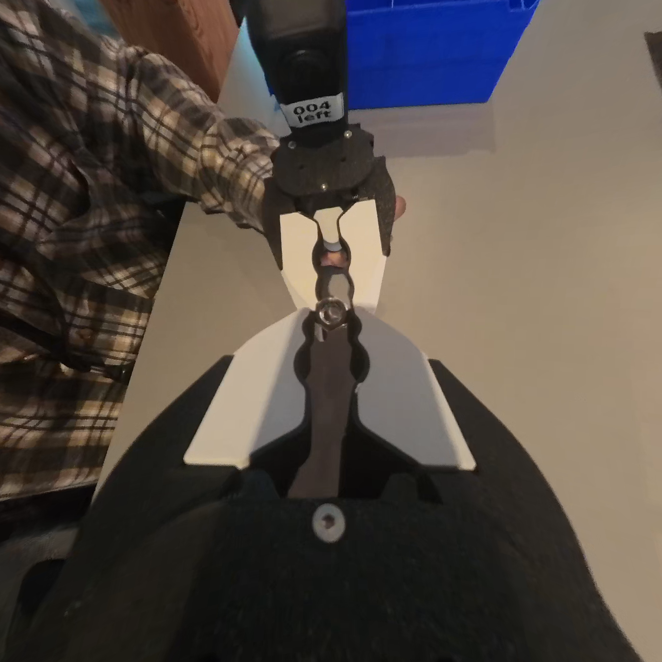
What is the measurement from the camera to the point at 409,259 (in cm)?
30.9

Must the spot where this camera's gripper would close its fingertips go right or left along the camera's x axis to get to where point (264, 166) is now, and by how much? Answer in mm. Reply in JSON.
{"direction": "left", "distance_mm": 65}

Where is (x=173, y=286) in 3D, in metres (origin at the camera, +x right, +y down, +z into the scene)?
(-0.187, -0.054, 0.331)

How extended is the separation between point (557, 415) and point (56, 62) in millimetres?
561

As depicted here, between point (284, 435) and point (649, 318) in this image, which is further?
point (649, 318)

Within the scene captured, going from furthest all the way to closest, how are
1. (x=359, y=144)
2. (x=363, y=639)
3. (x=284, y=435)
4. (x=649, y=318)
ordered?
(x=649, y=318) > (x=359, y=144) > (x=284, y=435) > (x=363, y=639)

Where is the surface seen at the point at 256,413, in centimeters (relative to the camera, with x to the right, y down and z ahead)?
(-2.0, 2.2, 7.4)

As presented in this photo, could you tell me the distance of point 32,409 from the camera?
0.861ft

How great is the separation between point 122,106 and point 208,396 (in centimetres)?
38.4

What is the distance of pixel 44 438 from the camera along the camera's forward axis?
0.270 meters

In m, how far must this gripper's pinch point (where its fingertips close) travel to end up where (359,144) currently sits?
0.131

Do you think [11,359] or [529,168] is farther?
[529,168]

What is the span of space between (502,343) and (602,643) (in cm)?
26.7

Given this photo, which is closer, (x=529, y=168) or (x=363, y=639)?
(x=363, y=639)

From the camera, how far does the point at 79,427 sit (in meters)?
0.296

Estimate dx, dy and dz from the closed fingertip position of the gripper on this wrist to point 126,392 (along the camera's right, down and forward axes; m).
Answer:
(-0.220, 0.075, 0.155)

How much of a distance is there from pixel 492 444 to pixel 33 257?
1.214 feet

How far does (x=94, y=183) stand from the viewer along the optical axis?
11.58 inches

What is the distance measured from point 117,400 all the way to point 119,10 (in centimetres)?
70.4

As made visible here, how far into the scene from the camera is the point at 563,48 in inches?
14.69

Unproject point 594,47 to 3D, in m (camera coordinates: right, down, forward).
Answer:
(0.350, -0.377, 0.369)

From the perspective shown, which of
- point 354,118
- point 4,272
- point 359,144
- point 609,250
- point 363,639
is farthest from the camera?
point 354,118

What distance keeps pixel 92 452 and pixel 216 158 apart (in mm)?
339

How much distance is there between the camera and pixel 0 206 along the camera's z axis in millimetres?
230

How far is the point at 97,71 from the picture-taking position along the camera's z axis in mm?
277

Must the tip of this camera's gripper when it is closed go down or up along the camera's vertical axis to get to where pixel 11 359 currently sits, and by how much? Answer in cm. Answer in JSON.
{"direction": "down", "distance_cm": 3.4}

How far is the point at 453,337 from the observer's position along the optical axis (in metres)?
0.279
